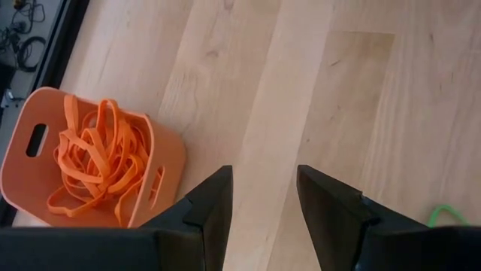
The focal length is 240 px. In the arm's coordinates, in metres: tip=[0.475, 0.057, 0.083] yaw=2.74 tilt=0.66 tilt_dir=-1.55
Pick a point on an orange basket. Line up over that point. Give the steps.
Orange basket: at (31, 176)
Going straight down, the gripper lands at: (289, 187)
Offset right in the image ≈ -0.231 m
Offset up in the image ≈ 0.011 m
Image right, in the arm's axes = (cos(yaw), sin(yaw)) = (cos(2.74), sin(2.74)) = (-0.920, 0.391)
Image up, in the arm's axes = (-sin(yaw), cos(yaw)) = (-0.391, -0.920)
Move = offset right × image right + offset up × image up = -0.231 × (-0.920, 0.391) + 0.011 × (-0.391, -0.920) = (0.208, -0.100) m
Target = tip + move = (0.475, 0.057) + (0.208, -0.100) = (0.683, -0.043) m
Distance to move = √(0.208² + (-0.100)²) = 0.231 m
Already lined up (within 0.02 m)? 0.231 ≥ 0.02, so no
